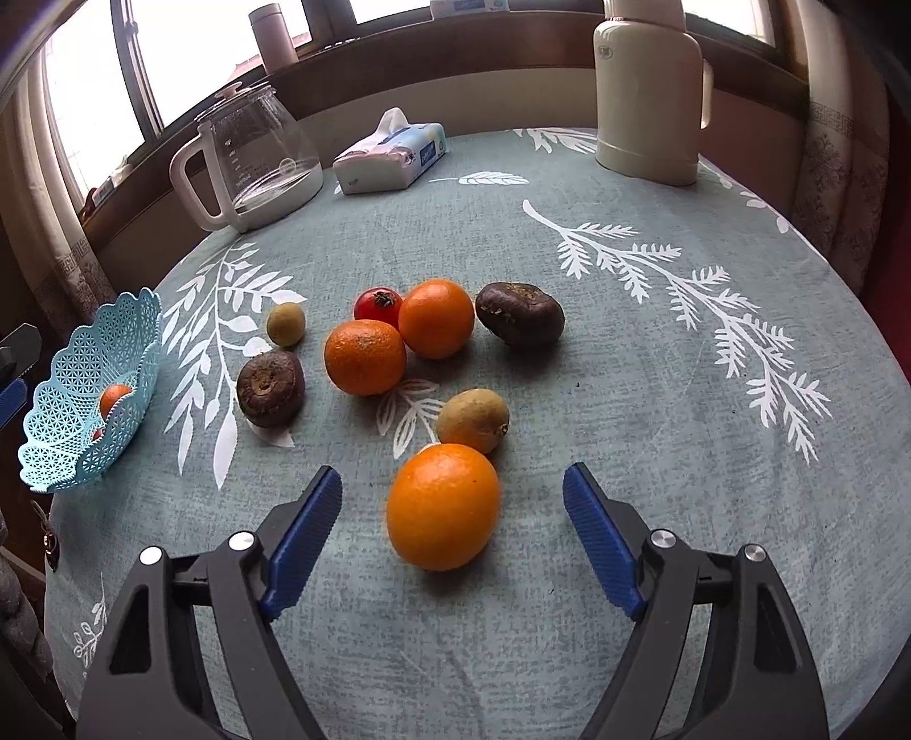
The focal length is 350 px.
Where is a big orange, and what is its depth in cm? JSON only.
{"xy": [443, 507], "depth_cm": 10.0}
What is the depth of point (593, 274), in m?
0.196
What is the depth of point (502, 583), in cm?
10.7
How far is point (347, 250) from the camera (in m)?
0.267
